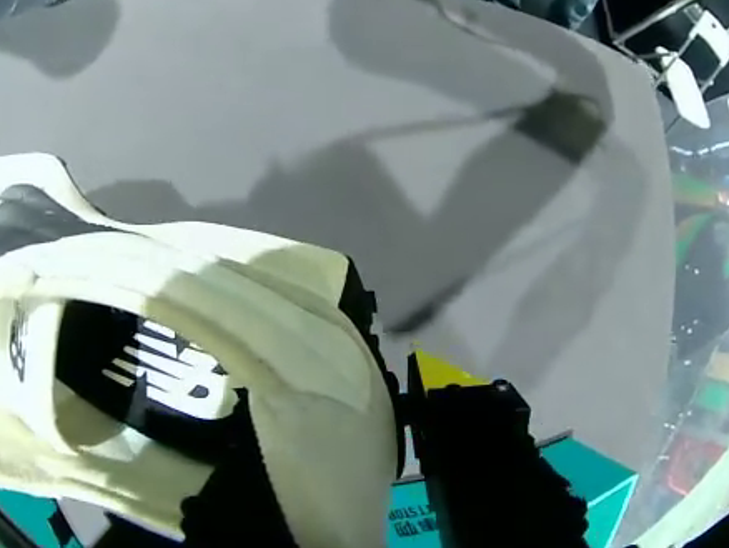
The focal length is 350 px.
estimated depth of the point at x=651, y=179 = 17 inches
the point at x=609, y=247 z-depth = 16 inches
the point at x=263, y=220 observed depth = 13 inches
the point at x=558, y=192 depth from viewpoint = 15 inches
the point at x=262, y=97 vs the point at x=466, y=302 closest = The point at x=262, y=97
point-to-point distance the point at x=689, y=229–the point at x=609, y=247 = 83 inches
